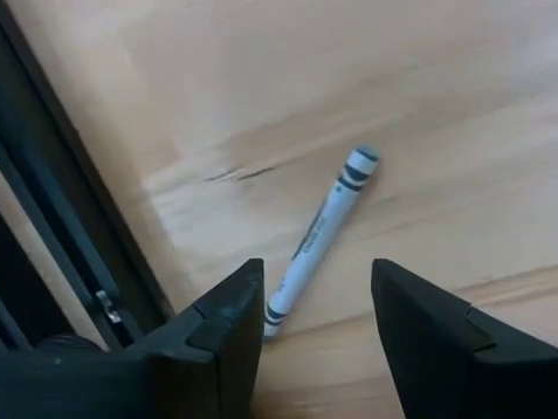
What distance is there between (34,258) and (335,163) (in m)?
0.13

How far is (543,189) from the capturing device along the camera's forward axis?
4.37 inches

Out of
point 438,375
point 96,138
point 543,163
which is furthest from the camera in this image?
point 96,138

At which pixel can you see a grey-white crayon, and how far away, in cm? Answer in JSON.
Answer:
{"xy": [321, 228], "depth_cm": 12.7}

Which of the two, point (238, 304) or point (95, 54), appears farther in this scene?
point (95, 54)

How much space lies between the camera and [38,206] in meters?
0.14

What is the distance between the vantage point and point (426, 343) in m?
0.07

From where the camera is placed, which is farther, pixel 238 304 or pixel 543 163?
pixel 543 163

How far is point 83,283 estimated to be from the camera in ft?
0.46

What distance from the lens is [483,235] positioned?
120 mm

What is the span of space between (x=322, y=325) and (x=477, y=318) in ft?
0.27

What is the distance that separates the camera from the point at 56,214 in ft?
0.45

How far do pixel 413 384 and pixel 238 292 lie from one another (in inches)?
1.64

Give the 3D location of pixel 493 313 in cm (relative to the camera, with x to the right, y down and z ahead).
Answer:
(7.4, 3.6, 12.8)

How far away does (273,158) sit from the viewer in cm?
12.6

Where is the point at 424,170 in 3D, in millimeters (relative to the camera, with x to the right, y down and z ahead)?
(45, -12, 117)

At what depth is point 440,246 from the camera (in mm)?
124

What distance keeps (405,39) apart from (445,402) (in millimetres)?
92
